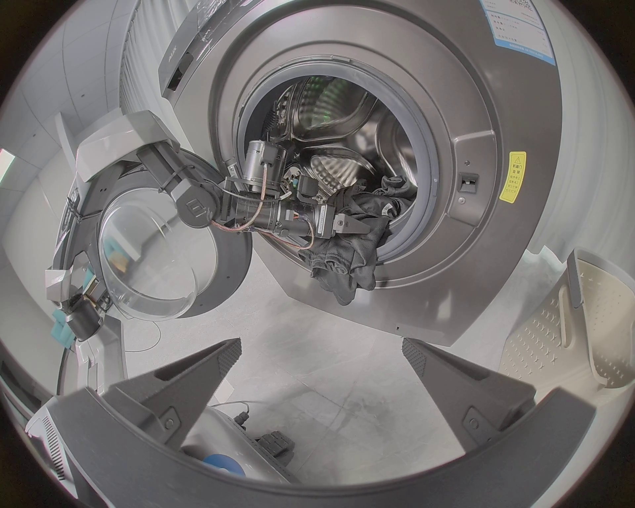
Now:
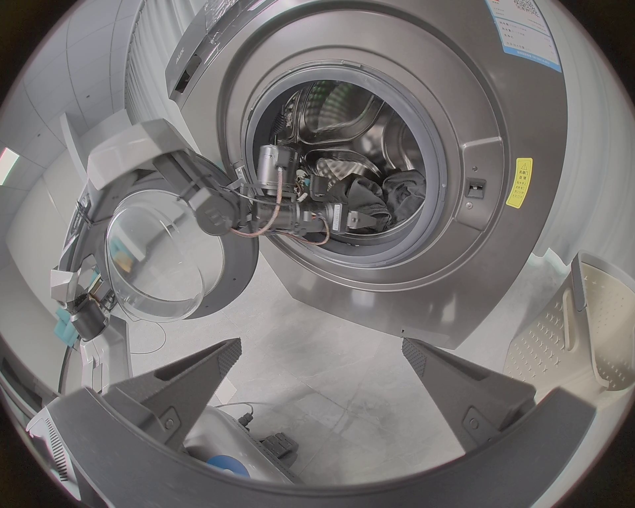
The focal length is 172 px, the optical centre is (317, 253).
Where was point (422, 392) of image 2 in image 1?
[418, 389]
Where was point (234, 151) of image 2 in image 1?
[226, 149]
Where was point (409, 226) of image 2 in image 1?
[402, 222]
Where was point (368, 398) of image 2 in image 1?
[363, 395]
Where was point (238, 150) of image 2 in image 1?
[230, 147]
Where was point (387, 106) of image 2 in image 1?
[379, 102]
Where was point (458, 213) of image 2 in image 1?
[450, 208]
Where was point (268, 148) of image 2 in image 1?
[256, 143]
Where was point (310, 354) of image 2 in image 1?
[305, 352]
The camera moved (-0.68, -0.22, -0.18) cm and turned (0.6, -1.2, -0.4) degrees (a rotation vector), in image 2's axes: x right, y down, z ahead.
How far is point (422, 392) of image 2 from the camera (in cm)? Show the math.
Same point in image 1: (418, 389)
Lens distortion: too large to triangulate
Depth ≈ 33.0 cm
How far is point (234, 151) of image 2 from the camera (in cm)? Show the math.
Same point in image 1: (226, 149)
Lens distortion: too large to triangulate
Depth ≈ 28.1 cm
